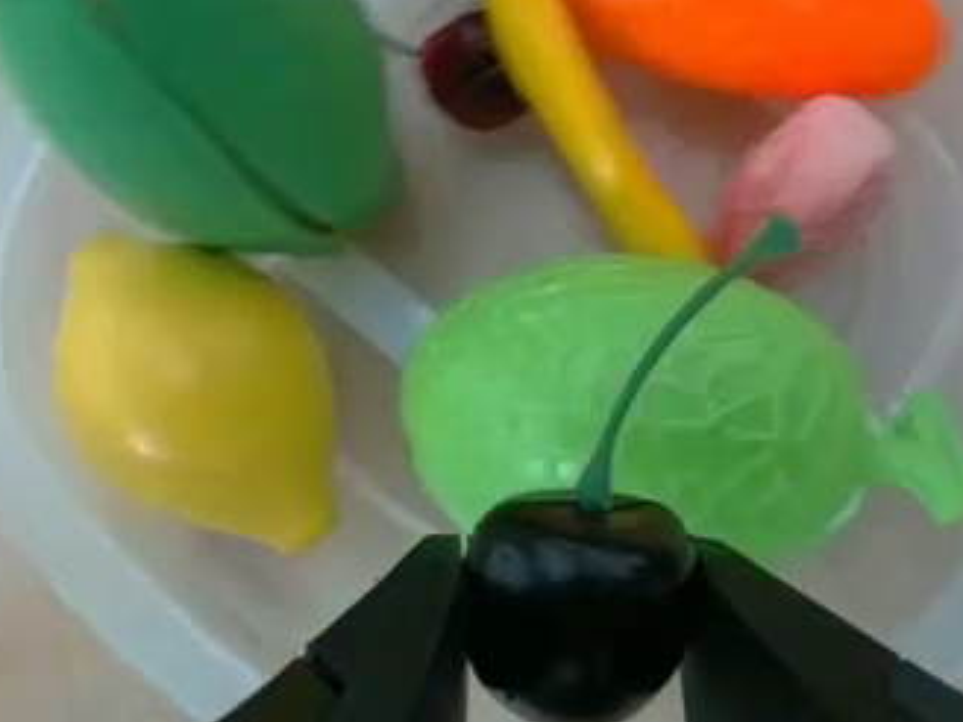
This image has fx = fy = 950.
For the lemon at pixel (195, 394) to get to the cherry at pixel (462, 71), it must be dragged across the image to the right.
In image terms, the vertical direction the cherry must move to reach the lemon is down.
